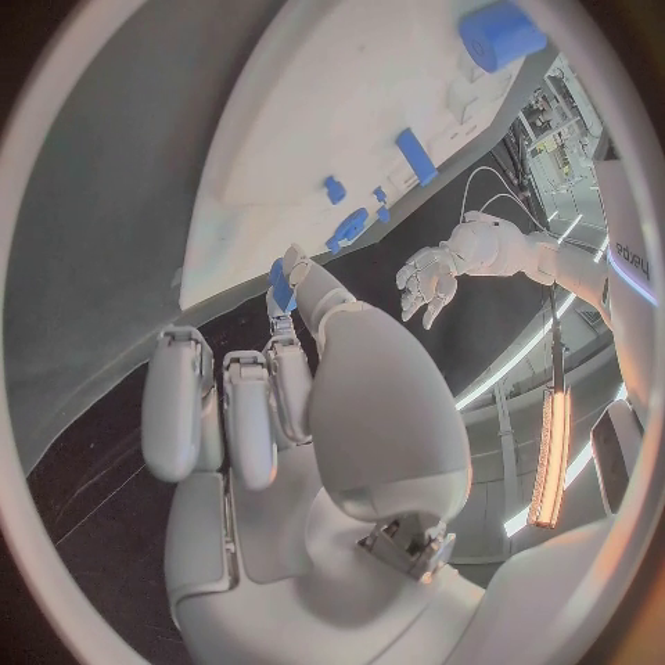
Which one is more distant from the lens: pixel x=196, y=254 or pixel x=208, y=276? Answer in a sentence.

From the camera's viewpoint, the farther of pixel x=196, y=254 and pixel x=208, y=276 is pixel x=208, y=276.

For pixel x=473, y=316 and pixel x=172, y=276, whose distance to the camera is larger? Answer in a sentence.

For pixel x=473, y=316 versus pixel x=172, y=276, the deeper object is pixel x=473, y=316.

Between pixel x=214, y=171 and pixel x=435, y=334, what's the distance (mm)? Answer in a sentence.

Going straight from pixel x=214, y=171 to pixel x=435, y=334 covers 1299 mm.

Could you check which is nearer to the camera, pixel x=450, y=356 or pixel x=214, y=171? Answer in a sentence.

Of pixel x=450, y=356 and pixel x=214, y=171, nearest the camera position is pixel x=214, y=171.

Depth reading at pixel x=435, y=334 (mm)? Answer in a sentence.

The camera sees pixel x=435, y=334 at a depth of 1112 mm.

